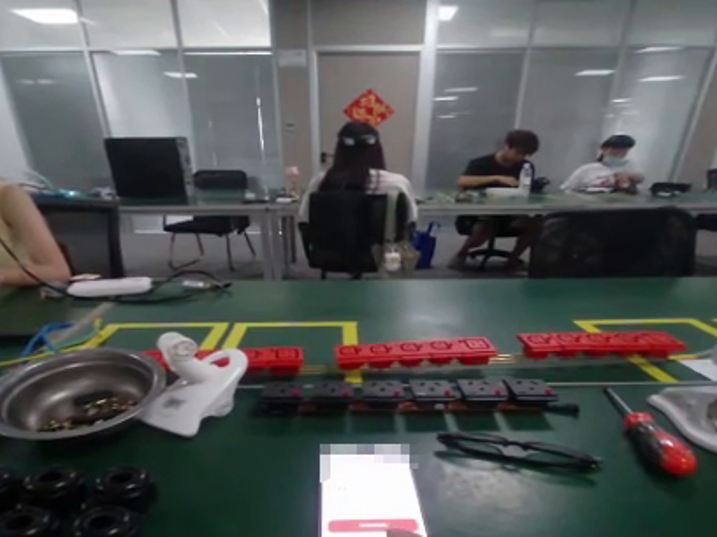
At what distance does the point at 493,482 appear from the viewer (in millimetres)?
423

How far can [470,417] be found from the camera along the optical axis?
0.54 m

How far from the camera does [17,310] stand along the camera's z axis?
1.05 metres

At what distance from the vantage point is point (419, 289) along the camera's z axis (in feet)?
14.42

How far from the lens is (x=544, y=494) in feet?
1.33

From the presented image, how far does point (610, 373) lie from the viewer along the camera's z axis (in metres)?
0.69

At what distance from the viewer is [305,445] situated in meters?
0.48

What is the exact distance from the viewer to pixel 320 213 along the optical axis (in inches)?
104.22
